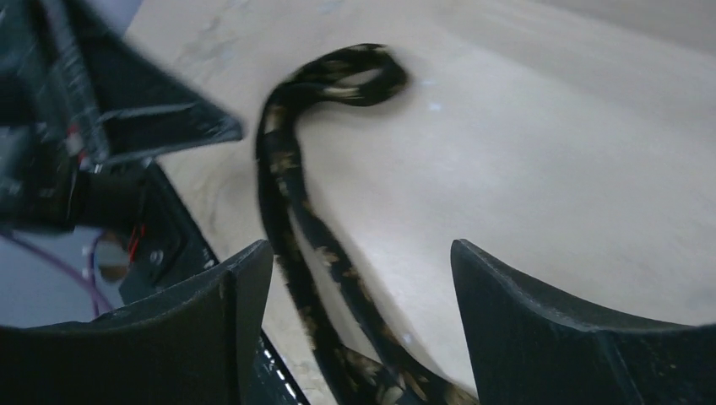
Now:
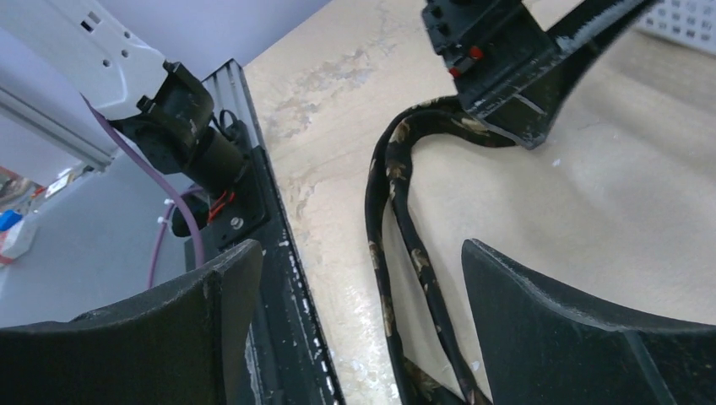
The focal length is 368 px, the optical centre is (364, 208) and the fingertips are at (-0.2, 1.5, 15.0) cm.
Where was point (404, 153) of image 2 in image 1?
[286, 138]
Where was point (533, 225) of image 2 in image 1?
[428, 184]
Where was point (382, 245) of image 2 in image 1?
[298, 248]
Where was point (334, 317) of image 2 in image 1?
[276, 325]
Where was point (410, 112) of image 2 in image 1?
[277, 94]
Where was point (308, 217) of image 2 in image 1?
[223, 228]
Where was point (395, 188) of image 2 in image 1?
[286, 184]
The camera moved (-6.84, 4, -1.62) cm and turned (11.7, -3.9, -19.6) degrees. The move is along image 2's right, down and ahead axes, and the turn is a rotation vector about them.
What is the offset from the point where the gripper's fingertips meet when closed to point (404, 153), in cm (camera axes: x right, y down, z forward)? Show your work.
In image 1: (286, 138)
Lens distortion: small
With the camera's turn undone = (286, 138) rotated by (-11.7, 3.9, 19.6) degrees = (327, 196)
Disparity in x = 327 - 404 = -77 px
Pixels from centre = 327 - 364 = -37 px
Depth = (focal length * move right - pixels from centre * move ahead) / disparity = (368 * (-6.84) - (-37) * (-1.62)) / (-77) = (-2517.12 - 59.94) / (-77) = -2577.06 / (-77) = 33.5 cm
Right of the camera = (x - centre x) * depth / focal length = (404 - 364) * 33.5 / 368 = 3.6 cm
Down from the camera = (y - centre y) * depth / focal length = (153 - 208) * 33.5 / 368 = -5.0 cm
Offset = (right, down, depth) - fingertips = (3.6, -5.0, 33.5) - (-0.2, 1.5, 15.0) = (3.8, -6.5, 18.5) cm
Is that point where the fingertips would close? no
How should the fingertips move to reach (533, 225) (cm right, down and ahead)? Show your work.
In image 1: (428, 184)
Lens distortion: small
With the camera's turn undone = (428, 184) rotated by (-11.7, 3.9, 19.6) degrees = (446, 286)
Disparity in x = 446 - 533 = -87 px
Pixels from centre = 446 - 364 = 82 px
Depth = (focal length * move right - pixels from centre * move ahead) / disparity = (368 * (-6.84) - 82 * (-1.62)) / (-87) = (-2517.12 - (-132.84)) / (-87) = -2384.28 / (-87) = 27.4 cm
Right of the camera = (x - centre x) * depth / focal length = (533 - 364) * 27.4 / 368 = 12.6 cm
Down from the camera = (y - centre y) * depth / focal length = (225 - 208) * 27.4 / 368 = 1.3 cm
Offset = (right, down, depth) - fingertips = (12.6, 1.3, 27.4) - (-0.2, 1.5, 15.0) = (12.8, -0.2, 12.4) cm
Is that point where the fingertips would close? no
